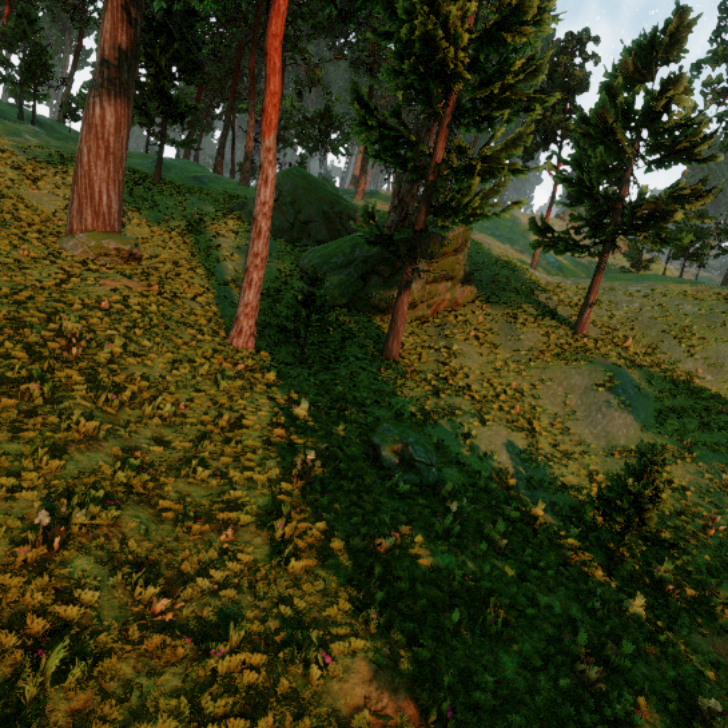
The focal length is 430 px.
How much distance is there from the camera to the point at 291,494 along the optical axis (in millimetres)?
9443

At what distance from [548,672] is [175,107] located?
35.0 meters

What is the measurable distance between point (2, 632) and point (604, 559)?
1264 centimetres

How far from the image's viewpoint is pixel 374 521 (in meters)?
9.06

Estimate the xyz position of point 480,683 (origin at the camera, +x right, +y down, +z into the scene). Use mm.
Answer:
(1794, 4868, 6589)

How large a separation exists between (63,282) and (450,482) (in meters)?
14.3

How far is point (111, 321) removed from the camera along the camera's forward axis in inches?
523

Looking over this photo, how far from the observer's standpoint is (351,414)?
1315 cm

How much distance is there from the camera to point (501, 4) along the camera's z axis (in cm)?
1391

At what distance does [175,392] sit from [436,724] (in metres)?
9.28

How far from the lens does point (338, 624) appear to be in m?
6.92

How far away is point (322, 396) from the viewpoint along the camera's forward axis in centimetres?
1395

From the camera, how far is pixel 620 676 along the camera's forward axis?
7689 millimetres

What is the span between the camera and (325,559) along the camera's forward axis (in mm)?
8014

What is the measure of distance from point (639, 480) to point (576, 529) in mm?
2168

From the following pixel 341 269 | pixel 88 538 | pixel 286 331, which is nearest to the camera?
pixel 88 538

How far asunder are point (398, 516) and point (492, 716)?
3928mm

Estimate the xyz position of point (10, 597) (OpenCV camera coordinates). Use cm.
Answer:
(-439, 290, 570)

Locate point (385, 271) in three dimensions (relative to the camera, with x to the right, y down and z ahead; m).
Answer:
(1.20, -5.00, 22.86)

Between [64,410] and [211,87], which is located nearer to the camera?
[64,410]

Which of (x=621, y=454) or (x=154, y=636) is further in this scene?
(x=621, y=454)

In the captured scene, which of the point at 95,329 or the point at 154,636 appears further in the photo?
the point at 95,329

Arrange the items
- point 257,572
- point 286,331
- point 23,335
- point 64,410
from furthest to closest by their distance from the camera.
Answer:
point 286,331, point 23,335, point 64,410, point 257,572
